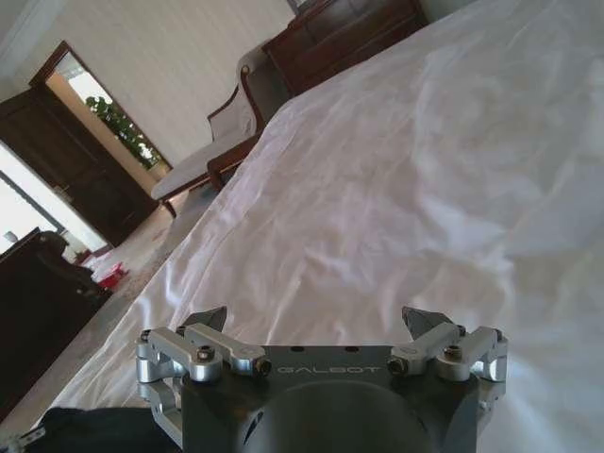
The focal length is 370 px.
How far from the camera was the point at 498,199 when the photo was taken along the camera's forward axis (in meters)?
0.401

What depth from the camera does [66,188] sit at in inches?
173.76

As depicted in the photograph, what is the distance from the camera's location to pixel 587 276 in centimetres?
27.1

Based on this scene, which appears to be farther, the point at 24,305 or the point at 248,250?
the point at 24,305

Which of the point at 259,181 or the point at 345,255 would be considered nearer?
the point at 345,255

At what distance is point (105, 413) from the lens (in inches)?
17.38

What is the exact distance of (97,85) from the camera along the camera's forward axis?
430.3cm

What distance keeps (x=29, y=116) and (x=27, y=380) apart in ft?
10.347

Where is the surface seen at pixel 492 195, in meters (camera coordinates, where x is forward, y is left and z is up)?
(0.413, -0.218, 0.038)

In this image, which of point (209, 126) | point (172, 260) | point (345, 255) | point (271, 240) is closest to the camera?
point (345, 255)

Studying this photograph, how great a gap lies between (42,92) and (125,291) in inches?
121.75

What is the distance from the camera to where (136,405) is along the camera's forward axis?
465 millimetres

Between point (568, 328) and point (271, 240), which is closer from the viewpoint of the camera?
point (568, 328)

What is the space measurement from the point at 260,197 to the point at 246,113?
2641mm

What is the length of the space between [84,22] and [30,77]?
4.026 ft

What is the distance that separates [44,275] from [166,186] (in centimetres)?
137.2

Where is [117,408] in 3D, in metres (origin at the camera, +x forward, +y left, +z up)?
(0.453, 0.223, -0.221)

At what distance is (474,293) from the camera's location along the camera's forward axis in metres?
0.329

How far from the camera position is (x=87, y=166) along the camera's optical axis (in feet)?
15.294

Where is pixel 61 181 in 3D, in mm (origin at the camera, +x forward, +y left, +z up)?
(4385, 2822, 580)

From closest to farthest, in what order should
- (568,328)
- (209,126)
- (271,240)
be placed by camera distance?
1. (568,328)
2. (271,240)
3. (209,126)

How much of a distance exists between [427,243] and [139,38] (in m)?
4.183

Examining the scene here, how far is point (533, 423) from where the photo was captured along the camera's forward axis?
0.225 m
